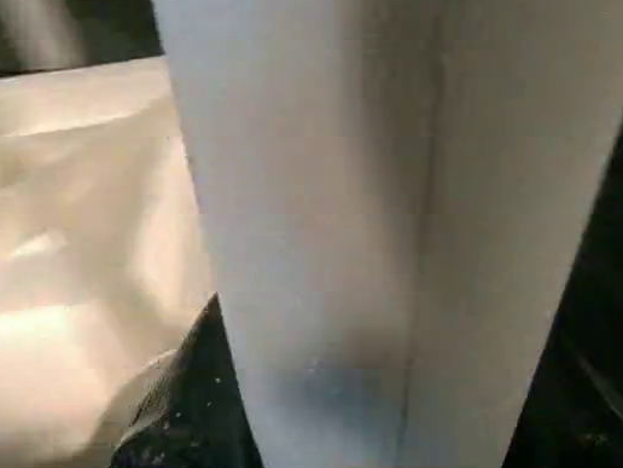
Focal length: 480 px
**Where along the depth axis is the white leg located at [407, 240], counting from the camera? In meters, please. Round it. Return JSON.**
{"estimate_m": 0.05}

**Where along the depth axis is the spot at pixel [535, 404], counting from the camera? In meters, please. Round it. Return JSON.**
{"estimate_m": 0.07}

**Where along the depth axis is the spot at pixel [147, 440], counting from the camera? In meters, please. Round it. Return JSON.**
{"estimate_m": 0.06}

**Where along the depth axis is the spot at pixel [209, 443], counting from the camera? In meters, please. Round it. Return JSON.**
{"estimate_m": 0.07}

